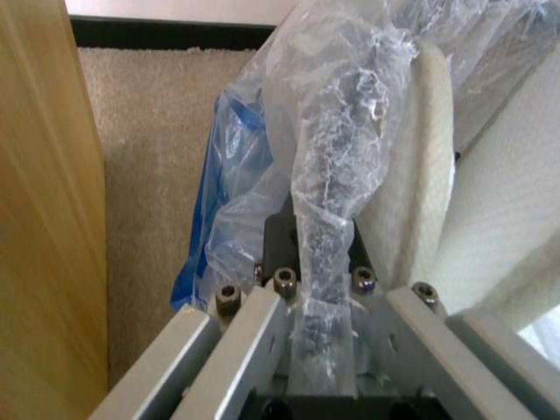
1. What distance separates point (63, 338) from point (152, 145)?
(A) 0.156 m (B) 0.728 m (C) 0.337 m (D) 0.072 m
C
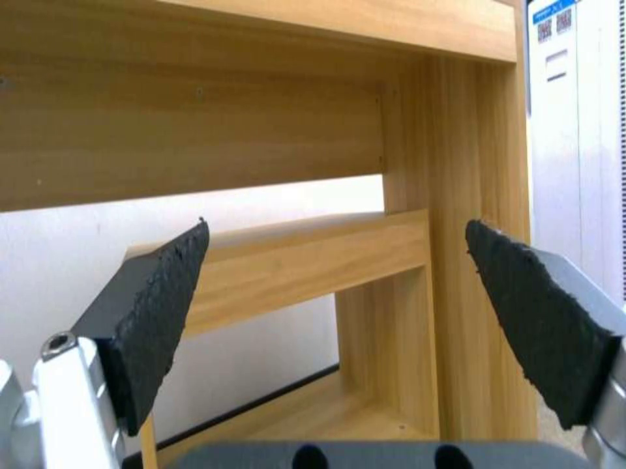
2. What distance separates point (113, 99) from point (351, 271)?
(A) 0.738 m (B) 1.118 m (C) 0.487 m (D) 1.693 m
C
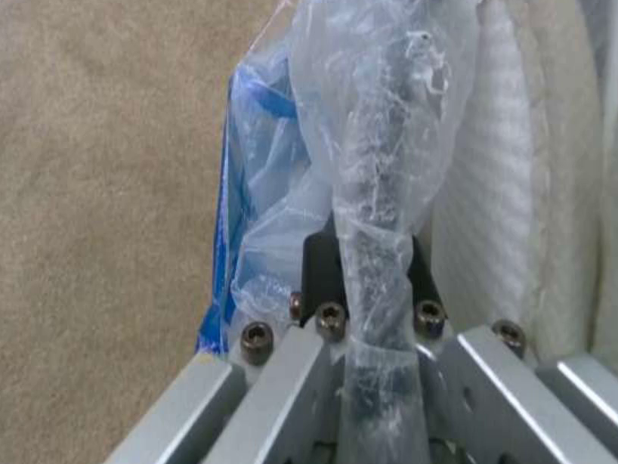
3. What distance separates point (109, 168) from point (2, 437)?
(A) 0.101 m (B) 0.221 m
B
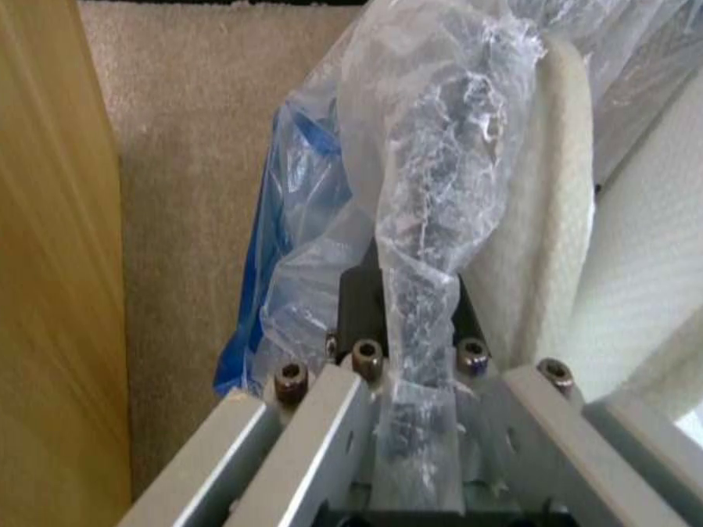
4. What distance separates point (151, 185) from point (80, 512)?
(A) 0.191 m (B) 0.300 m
B
